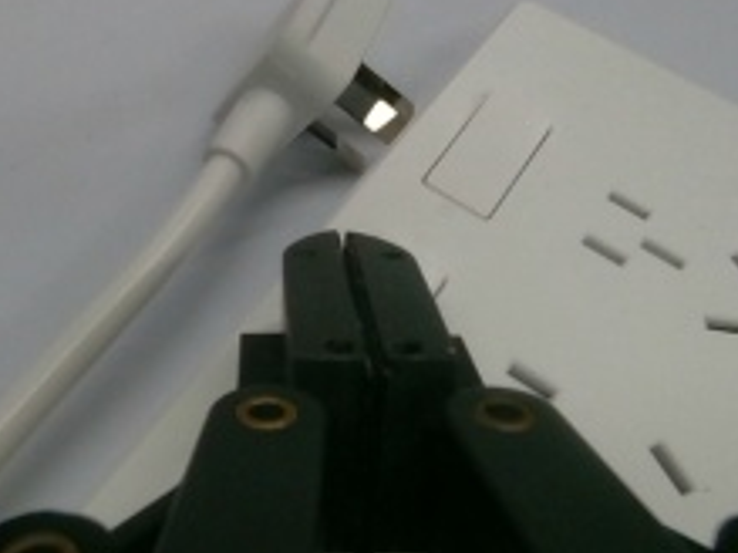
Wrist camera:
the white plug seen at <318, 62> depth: 136 millimetres
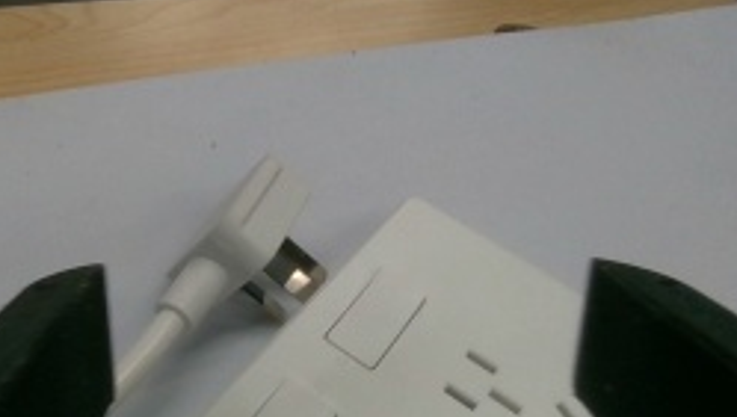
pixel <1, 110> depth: 209 millimetres
